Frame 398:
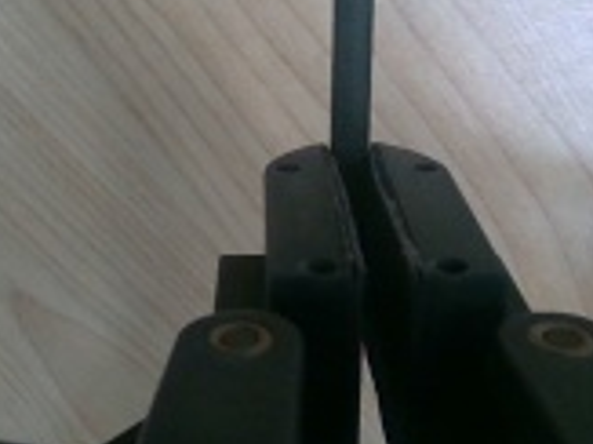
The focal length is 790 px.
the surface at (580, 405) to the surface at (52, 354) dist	16.9 centimeters
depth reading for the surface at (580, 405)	6.5 centimeters
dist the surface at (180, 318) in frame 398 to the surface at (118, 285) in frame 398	1.8 centimeters
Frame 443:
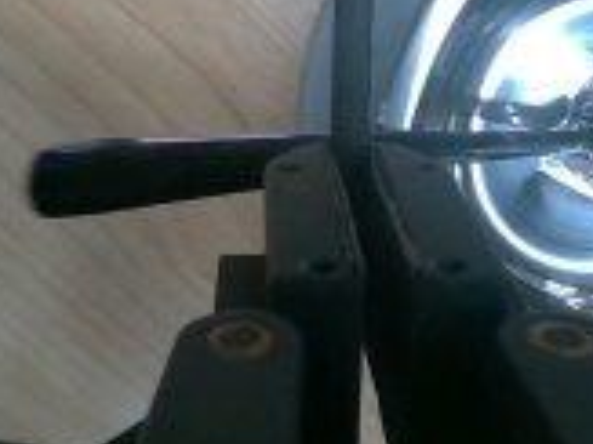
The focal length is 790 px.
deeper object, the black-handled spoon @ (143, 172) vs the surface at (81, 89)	The surface at (81, 89)
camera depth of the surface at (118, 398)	21.0 centimeters
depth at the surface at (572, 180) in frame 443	19.9 centimeters
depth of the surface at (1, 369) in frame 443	20.5 centimeters
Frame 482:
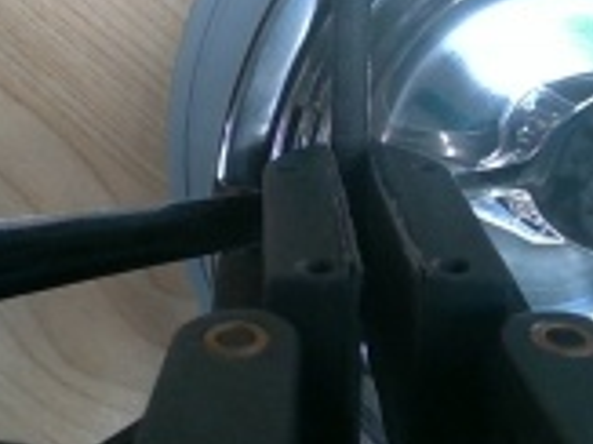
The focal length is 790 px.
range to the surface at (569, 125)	14.6 centimeters
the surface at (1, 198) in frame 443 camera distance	19.2 centimeters
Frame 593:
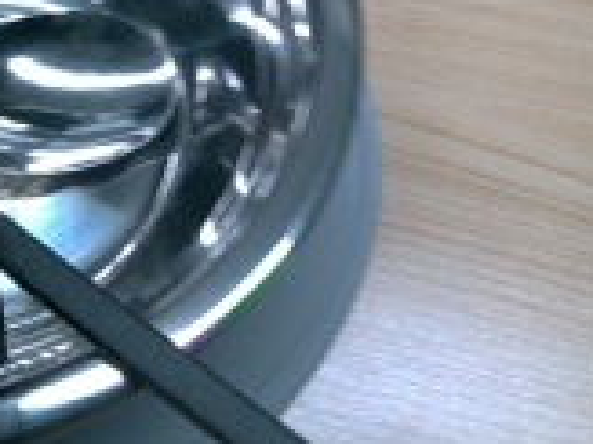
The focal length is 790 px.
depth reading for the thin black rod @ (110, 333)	9.5 centimeters
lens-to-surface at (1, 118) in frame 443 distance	18.6 centimeters
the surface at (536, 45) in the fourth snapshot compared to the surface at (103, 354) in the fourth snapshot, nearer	The surface at (103, 354) in the fourth snapshot
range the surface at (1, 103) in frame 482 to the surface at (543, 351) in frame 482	11.6 centimeters
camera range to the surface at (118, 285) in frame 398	20.3 centimeters
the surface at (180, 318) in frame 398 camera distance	20.6 centimeters
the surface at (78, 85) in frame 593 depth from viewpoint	15.0 centimeters
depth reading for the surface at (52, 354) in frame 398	20.9 centimeters
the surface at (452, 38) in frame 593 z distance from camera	19.1 centimeters
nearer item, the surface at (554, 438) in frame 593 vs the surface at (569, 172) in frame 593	The surface at (554, 438) in frame 593
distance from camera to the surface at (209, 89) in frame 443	18.9 centimeters
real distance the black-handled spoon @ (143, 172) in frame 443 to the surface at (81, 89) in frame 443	9.4 centimeters
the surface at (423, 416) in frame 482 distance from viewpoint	7.9 centimeters
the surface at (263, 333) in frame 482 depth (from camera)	7.3 centimeters
